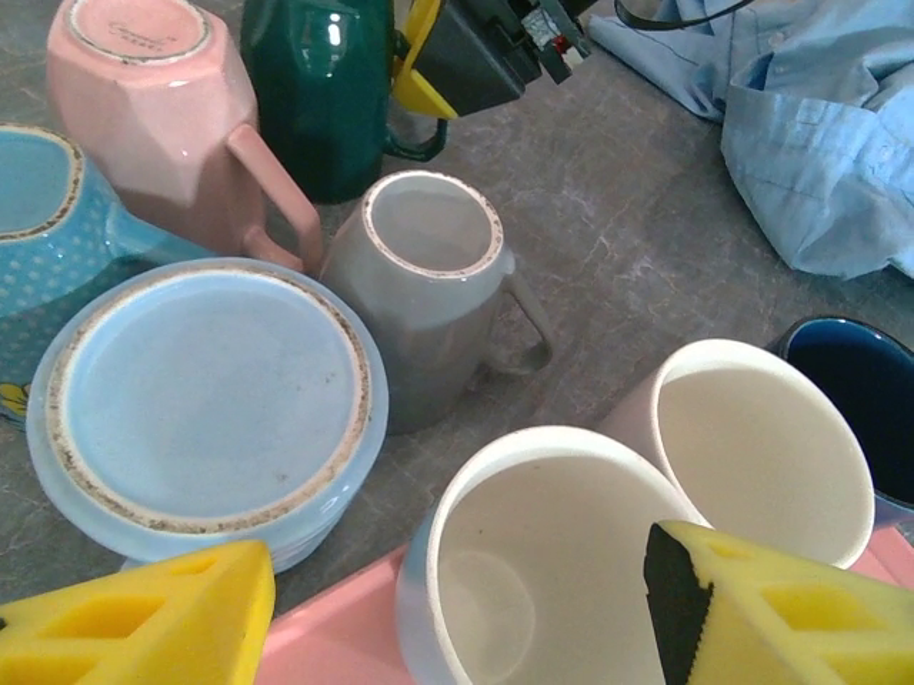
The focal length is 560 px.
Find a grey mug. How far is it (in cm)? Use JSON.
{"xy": [429, 286], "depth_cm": 19.0}
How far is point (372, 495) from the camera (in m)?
0.248
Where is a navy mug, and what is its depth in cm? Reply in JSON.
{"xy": [857, 378], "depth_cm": 26.6}
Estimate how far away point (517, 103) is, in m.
0.432
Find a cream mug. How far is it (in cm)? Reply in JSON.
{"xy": [756, 457], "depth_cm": 21.4}
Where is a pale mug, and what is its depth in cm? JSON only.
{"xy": [529, 572], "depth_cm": 22.9}
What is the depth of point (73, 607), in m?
0.070
